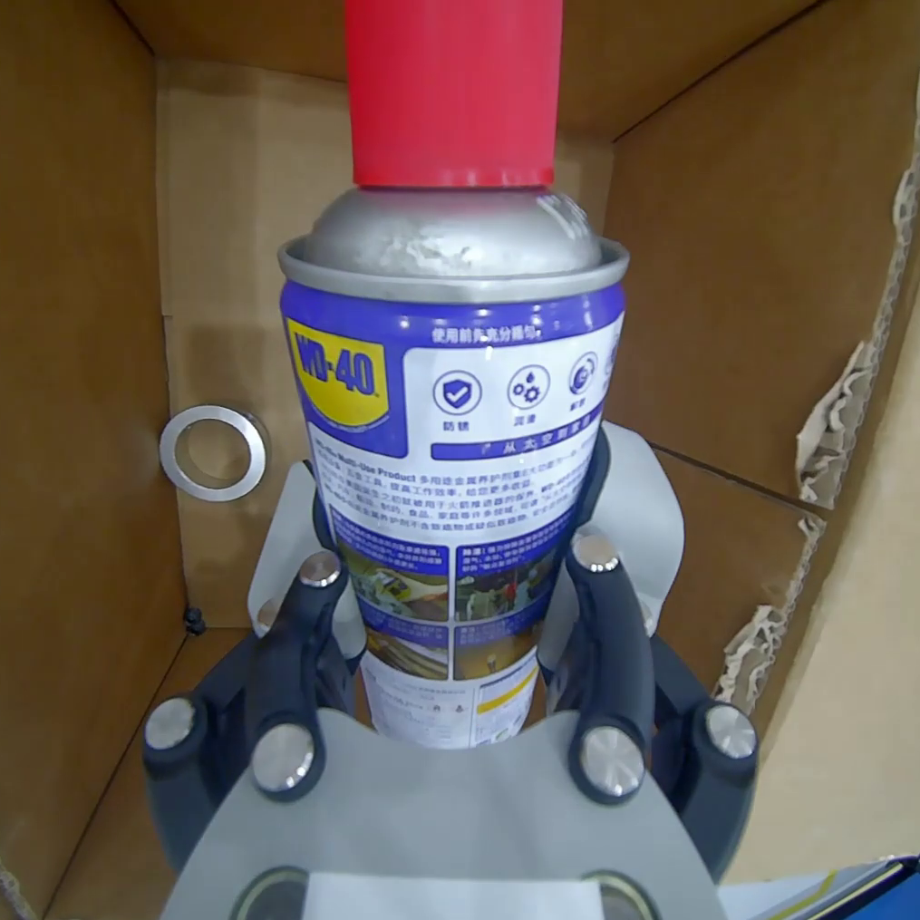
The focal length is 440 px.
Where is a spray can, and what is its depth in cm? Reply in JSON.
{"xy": [450, 363], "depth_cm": 6.2}
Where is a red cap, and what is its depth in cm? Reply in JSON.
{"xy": [450, 92], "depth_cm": 5.6}
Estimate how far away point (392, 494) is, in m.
0.076
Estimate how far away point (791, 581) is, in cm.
12.3
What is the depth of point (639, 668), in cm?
6.7
